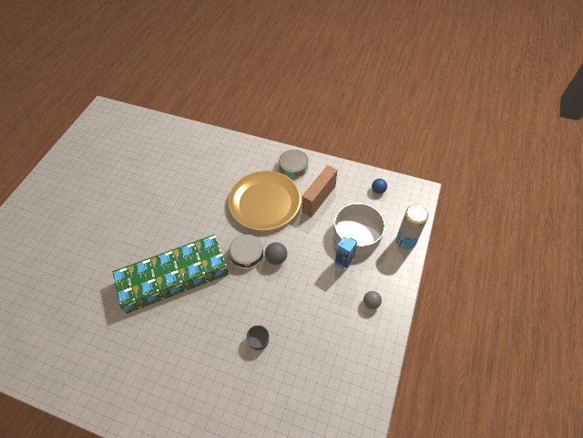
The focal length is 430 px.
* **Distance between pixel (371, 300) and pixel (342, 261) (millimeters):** 118 millimetres
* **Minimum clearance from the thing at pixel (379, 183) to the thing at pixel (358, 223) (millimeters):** 73 millimetres
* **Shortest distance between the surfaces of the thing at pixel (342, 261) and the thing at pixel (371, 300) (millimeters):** 81 millimetres
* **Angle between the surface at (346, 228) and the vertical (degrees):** 90 degrees
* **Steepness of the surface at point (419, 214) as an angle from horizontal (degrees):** 0 degrees
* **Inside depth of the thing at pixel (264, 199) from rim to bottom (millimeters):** 17 millimetres
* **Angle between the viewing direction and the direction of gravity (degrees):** 33 degrees
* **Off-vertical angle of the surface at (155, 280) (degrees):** 90 degrees
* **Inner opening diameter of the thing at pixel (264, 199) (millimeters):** 190 millimetres
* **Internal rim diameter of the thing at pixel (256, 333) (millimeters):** 49 millimetres
